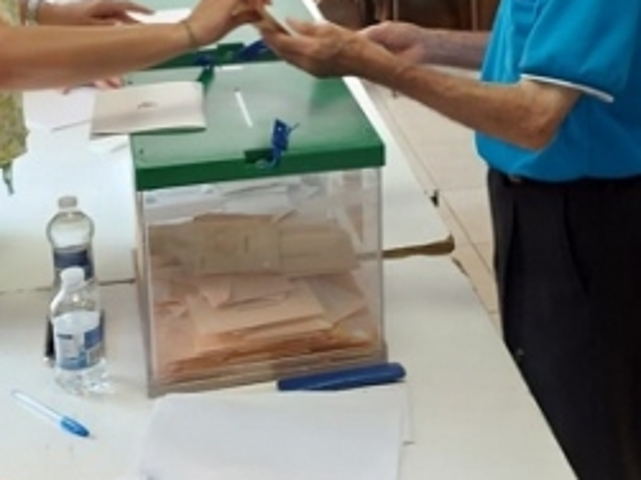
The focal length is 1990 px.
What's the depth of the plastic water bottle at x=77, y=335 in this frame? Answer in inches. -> 110.3 inches
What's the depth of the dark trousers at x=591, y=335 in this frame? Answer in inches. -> 124.8 inches
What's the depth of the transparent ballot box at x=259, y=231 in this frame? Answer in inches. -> 111.1 inches
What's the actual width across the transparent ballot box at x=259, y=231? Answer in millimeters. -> 341 millimeters
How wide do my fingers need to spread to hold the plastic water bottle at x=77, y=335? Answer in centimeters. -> 7.2 centimeters
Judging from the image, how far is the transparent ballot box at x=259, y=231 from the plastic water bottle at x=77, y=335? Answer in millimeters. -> 294 millimeters
